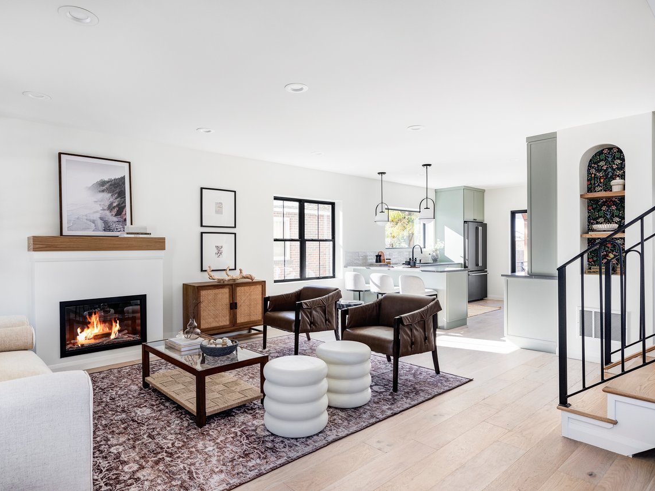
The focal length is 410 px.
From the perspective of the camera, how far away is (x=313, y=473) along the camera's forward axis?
2.28 meters

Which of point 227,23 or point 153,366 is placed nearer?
point 227,23

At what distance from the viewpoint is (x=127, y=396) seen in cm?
332

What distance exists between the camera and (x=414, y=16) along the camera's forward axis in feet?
7.50

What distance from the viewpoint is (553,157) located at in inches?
190

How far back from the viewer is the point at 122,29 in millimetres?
2356

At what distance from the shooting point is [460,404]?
3253 millimetres

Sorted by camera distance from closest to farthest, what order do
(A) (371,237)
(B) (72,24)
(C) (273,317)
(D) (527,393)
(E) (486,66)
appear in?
1. (B) (72,24)
2. (E) (486,66)
3. (D) (527,393)
4. (C) (273,317)
5. (A) (371,237)

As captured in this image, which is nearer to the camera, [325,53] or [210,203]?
[325,53]

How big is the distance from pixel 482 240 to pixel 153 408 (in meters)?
8.00

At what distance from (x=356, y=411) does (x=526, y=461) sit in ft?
3.76

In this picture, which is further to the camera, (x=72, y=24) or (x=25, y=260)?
(x=25, y=260)

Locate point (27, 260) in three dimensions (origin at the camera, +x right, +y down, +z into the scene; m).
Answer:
(-3.08, 0.15, 4.06)

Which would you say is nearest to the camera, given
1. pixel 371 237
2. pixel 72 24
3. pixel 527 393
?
pixel 72 24

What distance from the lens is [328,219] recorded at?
7326 millimetres

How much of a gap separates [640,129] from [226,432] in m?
4.69

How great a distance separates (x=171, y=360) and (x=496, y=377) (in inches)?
116

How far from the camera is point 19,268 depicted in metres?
4.01

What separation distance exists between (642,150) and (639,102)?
574 mm

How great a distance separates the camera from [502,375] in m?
3.98

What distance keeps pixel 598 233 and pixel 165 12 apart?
4488 mm

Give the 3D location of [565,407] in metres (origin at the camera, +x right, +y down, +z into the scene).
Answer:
(1.56, 1.06, 2.74)

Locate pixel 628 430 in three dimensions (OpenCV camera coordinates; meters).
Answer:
(1.80, 1.11, 2.51)
